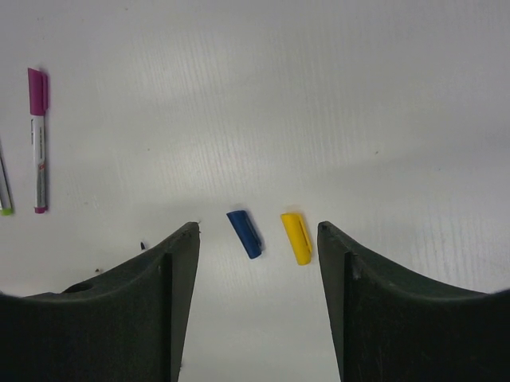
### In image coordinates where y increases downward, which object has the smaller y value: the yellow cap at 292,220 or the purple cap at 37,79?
the purple cap

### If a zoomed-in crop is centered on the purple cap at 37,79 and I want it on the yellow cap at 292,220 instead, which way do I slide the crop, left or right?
right

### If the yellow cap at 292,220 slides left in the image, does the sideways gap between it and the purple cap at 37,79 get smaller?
yes

